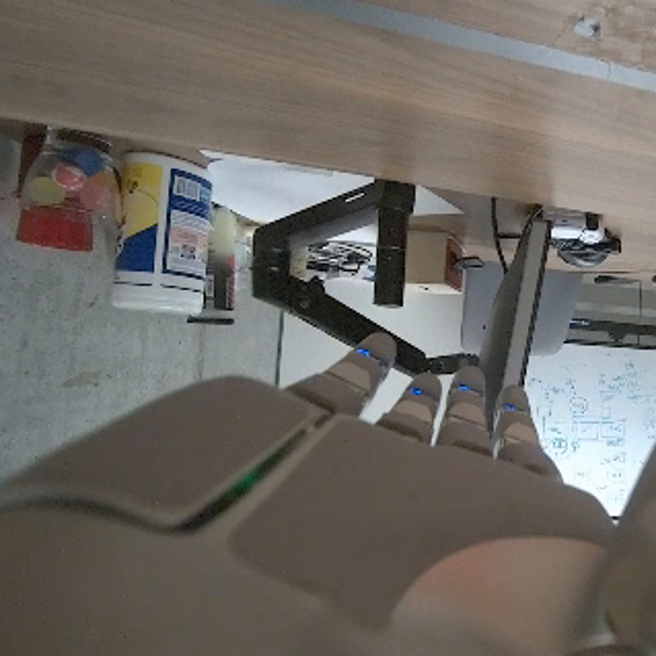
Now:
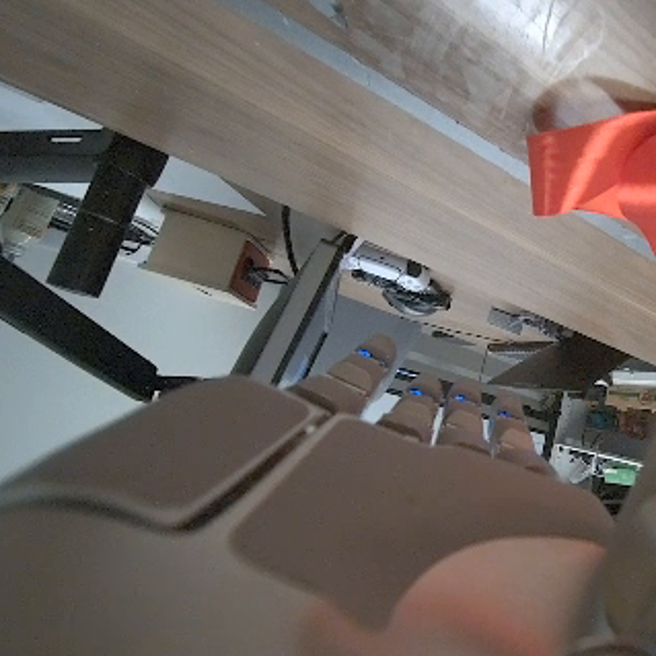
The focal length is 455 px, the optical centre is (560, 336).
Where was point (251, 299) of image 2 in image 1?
[458, 285]
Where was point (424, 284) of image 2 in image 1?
[602, 234]
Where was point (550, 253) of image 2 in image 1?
out of view
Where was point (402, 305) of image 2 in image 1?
[576, 259]
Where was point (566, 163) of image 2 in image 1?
out of view
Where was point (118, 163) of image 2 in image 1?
[389, 204]
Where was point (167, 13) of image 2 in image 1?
[458, 80]
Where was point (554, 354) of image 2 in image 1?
out of view
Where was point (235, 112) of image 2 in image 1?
[488, 136]
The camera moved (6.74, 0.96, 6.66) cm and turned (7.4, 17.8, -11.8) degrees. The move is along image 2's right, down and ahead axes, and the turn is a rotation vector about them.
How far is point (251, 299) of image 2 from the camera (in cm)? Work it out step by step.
Same point in image 1: (458, 285)
Lens distortion: small
Without the rotation = (458, 285) rotated by (-7.4, -17.8, 11.8) degrees = (304, 304)
Shift in x = 304 - 251 = 53 px
Pixels from centre = 304 - 560 = -256 px
Depth = (focal length * move right - pixels from centre * move ahead) / shift = (455 * 6.74 - (-256) * 6.66) / 53 = (3066.7 - (-1704.96)) / 53 = 4771.66 / 53 = 90.0 cm
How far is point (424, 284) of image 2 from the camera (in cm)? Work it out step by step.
Same point in image 1: (602, 234)
Lens distortion: small, but non-square pixels can throw off triangulation
Depth ≈ 75.7 cm
